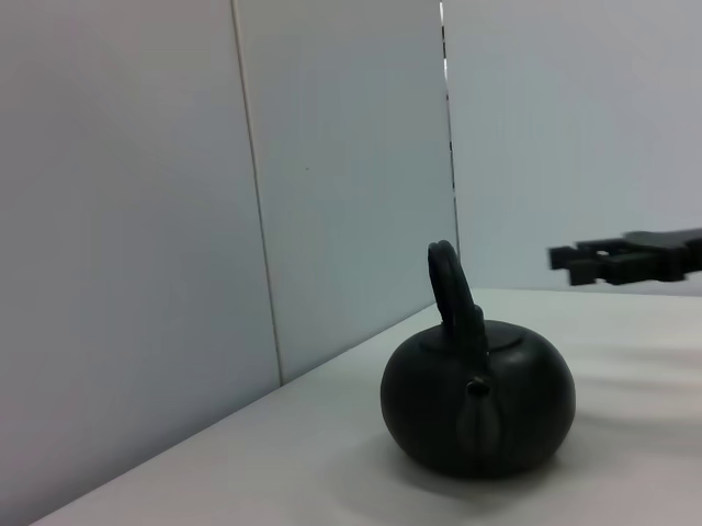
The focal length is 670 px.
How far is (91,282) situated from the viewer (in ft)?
1.639

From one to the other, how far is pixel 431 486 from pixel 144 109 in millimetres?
355

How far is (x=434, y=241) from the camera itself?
0.935 meters

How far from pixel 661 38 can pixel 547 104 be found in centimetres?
14.9

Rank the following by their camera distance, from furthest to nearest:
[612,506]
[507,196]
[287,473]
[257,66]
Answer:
[507,196]
[257,66]
[287,473]
[612,506]

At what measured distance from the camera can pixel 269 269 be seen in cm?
65.6

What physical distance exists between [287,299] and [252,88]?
0.689ft

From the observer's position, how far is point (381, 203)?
814mm

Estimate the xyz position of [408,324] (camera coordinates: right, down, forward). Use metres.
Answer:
(0.083, 0.075, 0.847)

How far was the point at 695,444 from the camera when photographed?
0.464 m

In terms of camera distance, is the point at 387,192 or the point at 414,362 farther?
the point at 387,192

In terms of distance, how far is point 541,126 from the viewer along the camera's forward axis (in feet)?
2.920

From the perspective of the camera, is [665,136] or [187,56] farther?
[665,136]

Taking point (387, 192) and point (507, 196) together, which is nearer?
point (387, 192)

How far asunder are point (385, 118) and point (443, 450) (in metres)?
0.483

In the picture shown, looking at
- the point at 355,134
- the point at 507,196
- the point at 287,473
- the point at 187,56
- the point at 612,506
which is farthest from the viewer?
the point at 507,196

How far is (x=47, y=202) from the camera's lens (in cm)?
46.9

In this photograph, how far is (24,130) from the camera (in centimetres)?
45.3

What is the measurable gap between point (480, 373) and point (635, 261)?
158mm

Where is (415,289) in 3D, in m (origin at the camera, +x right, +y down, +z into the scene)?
(0.096, 0.032, 0.895)

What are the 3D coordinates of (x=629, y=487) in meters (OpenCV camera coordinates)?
(0.178, 0.139, 0.422)

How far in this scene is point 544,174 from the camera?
2.965 feet

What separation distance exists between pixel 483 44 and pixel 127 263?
602 millimetres
